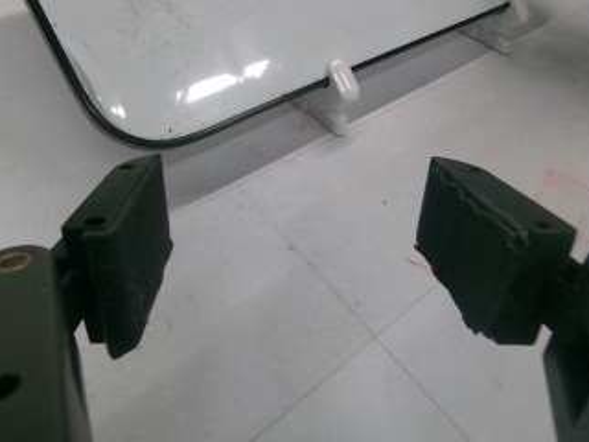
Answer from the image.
Prompt: From the spot at pixel (227,317), how far is the spot at pixel (310,238)? Measure in mm.
Response: 52mm

Prompt: camera to the spot at pixel (21,150) distance pls
Measure in mm.
Response: 190mm

Prompt: Depth comparison between the spot at pixel (227,317) and the spot at pixel (354,251): which is farther?
Response: the spot at pixel (354,251)

Prompt: Q: distance between the spot at pixel (76,166) and the spot at pixel (310,341)? Measure in mm.
Response: 139mm

Prompt: What's the distance to the spot at pixel (356,203) from the camera position? Measure in mm.
Response: 198mm

Prompt: Is the spot at pixel (76,166) less than 80mm away from where the picture was taken?
Response: no

